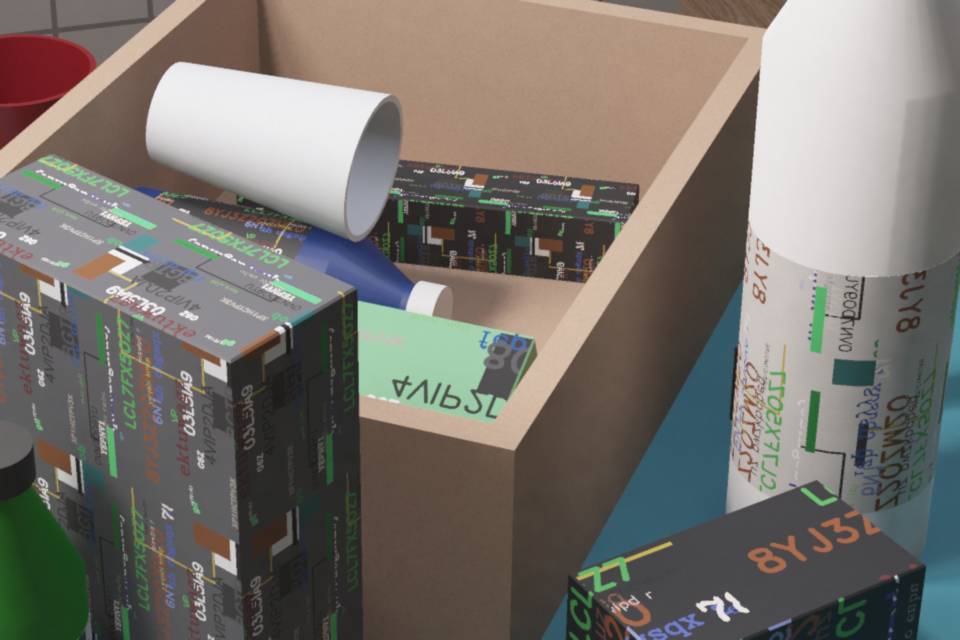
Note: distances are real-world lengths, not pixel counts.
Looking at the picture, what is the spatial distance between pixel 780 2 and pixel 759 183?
2.746 m

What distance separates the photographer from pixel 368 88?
1.334m

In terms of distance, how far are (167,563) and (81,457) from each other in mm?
48

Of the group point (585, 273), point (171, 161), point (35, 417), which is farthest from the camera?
point (585, 273)

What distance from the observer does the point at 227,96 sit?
3.757 ft

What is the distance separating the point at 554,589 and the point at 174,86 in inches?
12.20

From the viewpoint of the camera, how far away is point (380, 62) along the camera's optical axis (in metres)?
1.323

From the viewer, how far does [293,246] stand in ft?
3.805

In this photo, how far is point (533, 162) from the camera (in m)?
1.320

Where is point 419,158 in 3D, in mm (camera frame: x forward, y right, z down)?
(1344, -33, -88)

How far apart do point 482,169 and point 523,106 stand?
0.047 meters

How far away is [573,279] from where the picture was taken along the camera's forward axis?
4.132 feet

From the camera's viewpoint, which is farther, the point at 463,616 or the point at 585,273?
the point at 585,273

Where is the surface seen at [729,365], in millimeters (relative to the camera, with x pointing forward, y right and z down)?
(1201, 121, 22)

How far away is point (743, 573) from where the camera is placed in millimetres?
932

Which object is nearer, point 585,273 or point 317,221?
point 317,221

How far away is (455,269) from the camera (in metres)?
1.270

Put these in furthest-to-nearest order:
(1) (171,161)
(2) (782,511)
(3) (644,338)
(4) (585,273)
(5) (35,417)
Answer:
(4) (585,273) → (1) (171,161) → (3) (644,338) → (2) (782,511) → (5) (35,417)

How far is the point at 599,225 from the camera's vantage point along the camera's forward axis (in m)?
1.240

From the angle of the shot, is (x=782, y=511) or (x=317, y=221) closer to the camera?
(x=782, y=511)

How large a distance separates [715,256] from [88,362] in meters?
0.450

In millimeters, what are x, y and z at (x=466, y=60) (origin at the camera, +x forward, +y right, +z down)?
(1303, -7, -137)

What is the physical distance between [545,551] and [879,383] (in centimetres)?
15.1
